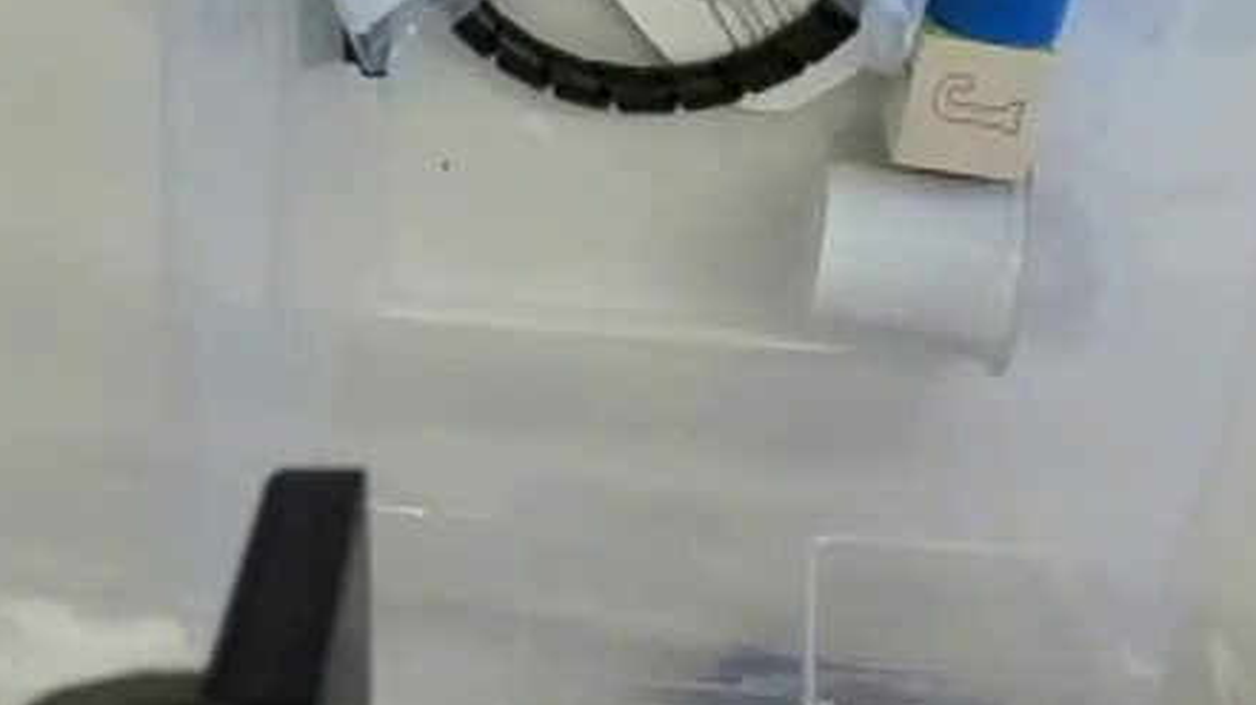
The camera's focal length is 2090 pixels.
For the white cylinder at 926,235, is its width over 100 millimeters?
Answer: No
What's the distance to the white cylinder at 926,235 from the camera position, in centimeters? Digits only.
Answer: 45.5
